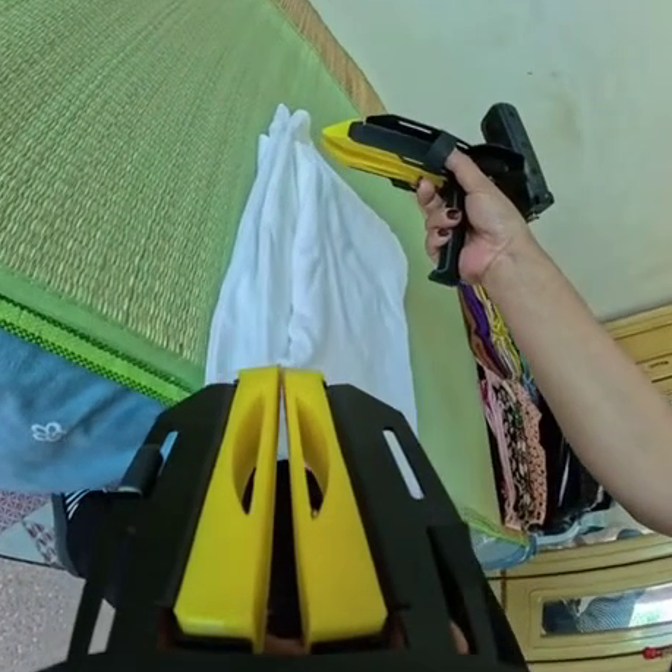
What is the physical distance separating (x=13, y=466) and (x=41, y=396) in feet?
0.49

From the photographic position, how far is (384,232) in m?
0.75

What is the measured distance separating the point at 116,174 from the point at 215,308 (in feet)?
0.45

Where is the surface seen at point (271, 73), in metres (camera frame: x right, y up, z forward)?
(-0.100, 0.467, 0.651)

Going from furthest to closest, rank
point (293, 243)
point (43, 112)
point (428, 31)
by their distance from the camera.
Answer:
1. point (428, 31)
2. point (293, 243)
3. point (43, 112)

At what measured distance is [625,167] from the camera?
1450mm

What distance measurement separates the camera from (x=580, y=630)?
1700 millimetres

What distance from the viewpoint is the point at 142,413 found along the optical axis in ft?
0.90

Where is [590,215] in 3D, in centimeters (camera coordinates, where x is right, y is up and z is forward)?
(117.8, 57.0, 169.4)

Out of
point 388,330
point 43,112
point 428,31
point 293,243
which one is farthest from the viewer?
point 428,31

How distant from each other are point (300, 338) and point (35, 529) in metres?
0.80

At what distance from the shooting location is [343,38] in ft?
3.82

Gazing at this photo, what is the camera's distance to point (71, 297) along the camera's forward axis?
8.66 inches

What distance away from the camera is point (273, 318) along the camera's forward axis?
351mm

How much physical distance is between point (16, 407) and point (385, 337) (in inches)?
18.97

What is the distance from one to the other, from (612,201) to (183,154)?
1915 millimetres

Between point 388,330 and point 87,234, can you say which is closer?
point 87,234

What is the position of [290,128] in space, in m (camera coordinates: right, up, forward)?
(-0.059, 0.309, 0.572)

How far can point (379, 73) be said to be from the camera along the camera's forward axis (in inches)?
50.01

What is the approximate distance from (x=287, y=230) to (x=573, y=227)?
71.47 inches

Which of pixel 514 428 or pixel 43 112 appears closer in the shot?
pixel 43 112

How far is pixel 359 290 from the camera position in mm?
565

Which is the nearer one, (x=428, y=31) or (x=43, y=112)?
(x=43, y=112)
